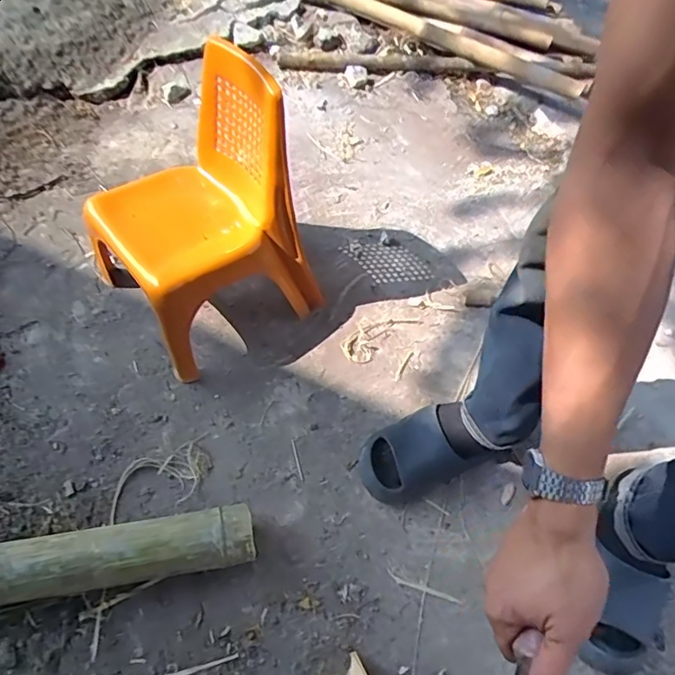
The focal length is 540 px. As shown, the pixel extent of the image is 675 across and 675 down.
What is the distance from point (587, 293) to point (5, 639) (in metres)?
0.83

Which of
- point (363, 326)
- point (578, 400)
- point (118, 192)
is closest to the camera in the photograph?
point (578, 400)

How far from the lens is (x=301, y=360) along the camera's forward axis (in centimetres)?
97.8

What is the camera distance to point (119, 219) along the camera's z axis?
34.69 inches

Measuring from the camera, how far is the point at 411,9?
1491 millimetres

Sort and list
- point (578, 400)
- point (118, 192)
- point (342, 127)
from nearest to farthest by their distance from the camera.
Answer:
point (578, 400), point (118, 192), point (342, 127)

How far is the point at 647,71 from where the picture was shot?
29.6 cm

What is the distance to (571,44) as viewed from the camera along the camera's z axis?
1.51 metres

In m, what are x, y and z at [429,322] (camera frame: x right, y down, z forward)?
(0.178, -0.029, 1.034)

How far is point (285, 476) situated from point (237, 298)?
0.37 meters

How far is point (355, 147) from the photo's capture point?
1.29 meters

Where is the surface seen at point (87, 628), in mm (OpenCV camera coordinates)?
(-340, 395, 731)

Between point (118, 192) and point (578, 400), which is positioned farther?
point (118, 192)

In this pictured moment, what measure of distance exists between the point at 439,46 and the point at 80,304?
113.6 cm

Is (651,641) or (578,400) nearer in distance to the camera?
(578,400)

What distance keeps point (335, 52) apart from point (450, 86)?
333mm

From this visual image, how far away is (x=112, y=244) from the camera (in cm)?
90.4

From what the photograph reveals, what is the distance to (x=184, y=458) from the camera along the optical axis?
864 mm

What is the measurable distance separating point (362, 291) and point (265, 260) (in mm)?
247

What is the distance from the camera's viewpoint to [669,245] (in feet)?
1.17

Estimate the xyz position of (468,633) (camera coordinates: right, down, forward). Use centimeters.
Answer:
(18.3, 41.6, 75.5)

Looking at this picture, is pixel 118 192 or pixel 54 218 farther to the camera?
pixel 54 218

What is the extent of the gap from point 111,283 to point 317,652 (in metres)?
0.77
